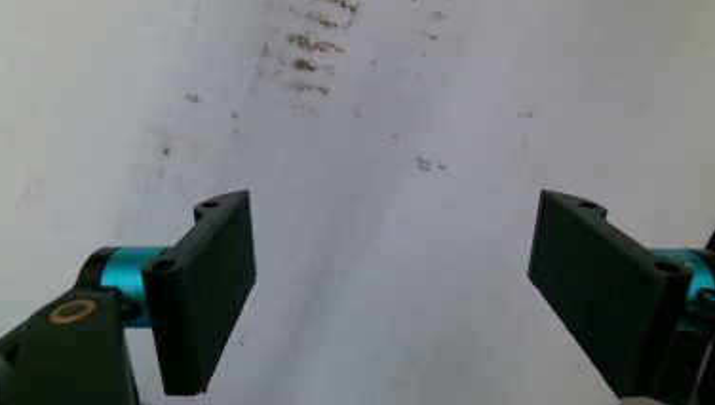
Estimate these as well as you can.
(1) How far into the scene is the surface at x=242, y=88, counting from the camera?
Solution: 8.5 inches
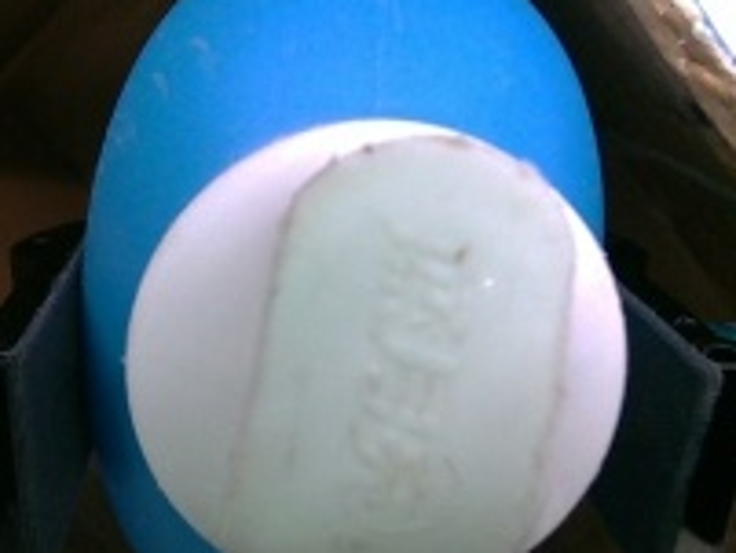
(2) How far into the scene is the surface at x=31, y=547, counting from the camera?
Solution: 3.0 inches
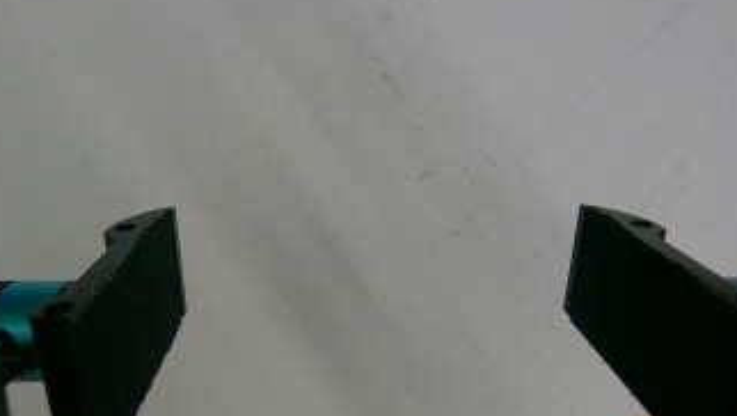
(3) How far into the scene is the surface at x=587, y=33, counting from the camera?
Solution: 9.4 inches
